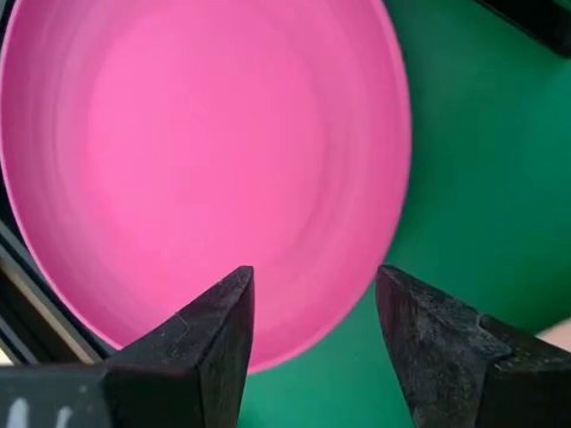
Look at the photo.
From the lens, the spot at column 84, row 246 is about 20.8 cm away.
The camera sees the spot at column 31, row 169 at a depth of 20.9 cm.
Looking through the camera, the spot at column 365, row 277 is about 12.8 cm away.
